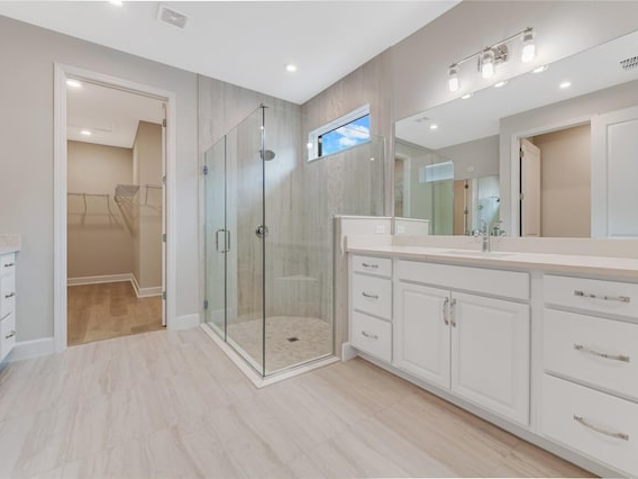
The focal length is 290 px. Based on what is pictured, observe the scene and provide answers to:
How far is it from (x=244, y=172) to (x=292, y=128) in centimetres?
117

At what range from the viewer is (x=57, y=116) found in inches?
97.2

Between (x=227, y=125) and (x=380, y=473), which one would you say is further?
(x=227, y=125)

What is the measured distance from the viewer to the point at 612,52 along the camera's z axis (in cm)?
142

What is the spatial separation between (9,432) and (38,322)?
1225 millimetres

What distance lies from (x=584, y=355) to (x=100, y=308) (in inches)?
183

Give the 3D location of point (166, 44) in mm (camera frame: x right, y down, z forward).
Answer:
(-1318, -1695, 2570)

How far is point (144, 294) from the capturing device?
4.47 metres

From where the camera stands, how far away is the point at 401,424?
1.47 meters

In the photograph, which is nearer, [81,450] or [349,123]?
[81,450]

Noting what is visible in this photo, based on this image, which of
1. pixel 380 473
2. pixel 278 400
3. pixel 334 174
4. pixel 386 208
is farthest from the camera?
pixel 334 174

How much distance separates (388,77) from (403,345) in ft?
7.45

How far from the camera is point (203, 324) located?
3.08 meters

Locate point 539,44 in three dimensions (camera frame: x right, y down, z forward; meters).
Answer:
(1.30, -1.14, 1.66)

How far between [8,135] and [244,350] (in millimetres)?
2477

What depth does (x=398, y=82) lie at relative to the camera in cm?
249

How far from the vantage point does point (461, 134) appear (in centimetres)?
209

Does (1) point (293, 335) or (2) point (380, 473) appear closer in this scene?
(2) point (380, 473)

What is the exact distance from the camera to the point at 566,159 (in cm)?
158

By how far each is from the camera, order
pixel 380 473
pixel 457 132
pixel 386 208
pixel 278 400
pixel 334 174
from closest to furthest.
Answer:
pixel 380 473 → pixel 278 400 → pixel 457 132 → pixel 386 208 → pixel 334 174

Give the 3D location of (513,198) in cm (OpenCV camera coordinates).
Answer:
(124, -26, 180)

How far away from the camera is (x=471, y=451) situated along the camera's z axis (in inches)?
50.6

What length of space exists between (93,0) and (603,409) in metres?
3.69
